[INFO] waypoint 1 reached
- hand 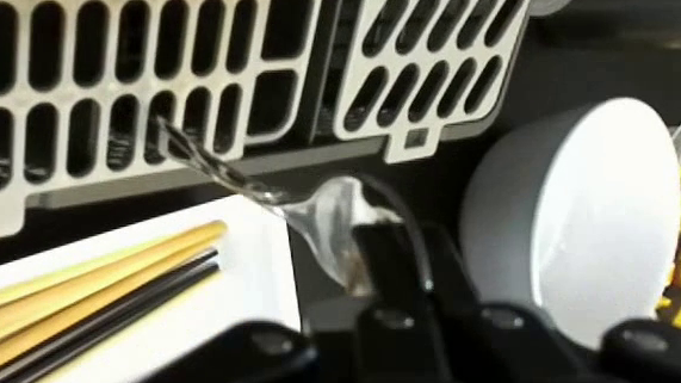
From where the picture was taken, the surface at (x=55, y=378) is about 0.37 m away.
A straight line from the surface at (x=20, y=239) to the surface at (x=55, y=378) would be 0.06 m long.
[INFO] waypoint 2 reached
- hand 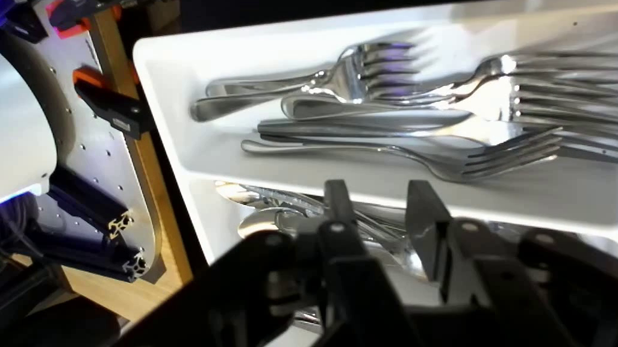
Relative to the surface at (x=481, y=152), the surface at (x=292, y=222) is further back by 0.11 m.
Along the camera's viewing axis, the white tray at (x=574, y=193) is 0.20 m out.
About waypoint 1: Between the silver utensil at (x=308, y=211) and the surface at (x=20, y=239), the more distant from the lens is the surface at (x=20, y=239).
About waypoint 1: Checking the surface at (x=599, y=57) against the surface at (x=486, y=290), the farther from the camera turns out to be the surface at (x=599, y=57).
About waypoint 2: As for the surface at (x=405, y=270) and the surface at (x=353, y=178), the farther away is the surface at (x=405, y=270).
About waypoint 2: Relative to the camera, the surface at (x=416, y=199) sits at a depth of 0.16 m.
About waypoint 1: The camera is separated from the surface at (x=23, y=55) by 0.21 m.
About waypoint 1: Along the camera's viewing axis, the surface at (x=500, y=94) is 0.36 m out.
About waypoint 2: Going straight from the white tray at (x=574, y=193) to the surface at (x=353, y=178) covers 0.11 m.
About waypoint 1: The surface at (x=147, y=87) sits 0.24 m from the camera.
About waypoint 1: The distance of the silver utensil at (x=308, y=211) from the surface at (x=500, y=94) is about 0.19 m.
